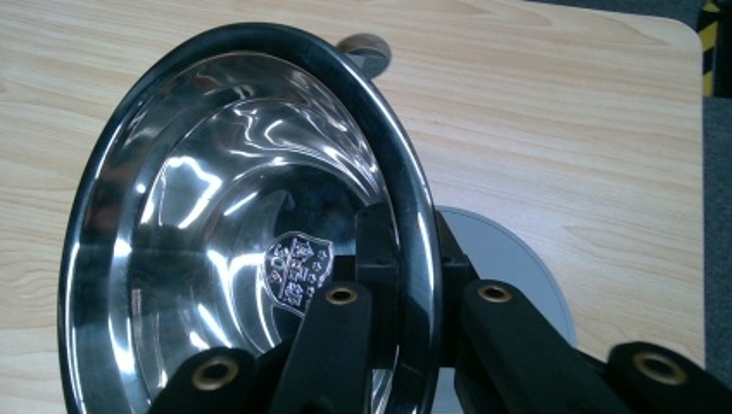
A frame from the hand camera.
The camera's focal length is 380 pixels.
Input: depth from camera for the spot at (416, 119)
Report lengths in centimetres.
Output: 27.7cm
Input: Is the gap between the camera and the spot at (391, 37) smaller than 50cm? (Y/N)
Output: Y
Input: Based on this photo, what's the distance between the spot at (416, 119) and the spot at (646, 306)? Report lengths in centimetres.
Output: 18.7cm
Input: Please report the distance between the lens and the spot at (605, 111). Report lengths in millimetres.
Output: 266mm
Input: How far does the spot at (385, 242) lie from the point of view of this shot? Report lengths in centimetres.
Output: 8.7cm
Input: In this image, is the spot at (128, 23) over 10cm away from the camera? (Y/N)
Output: Y
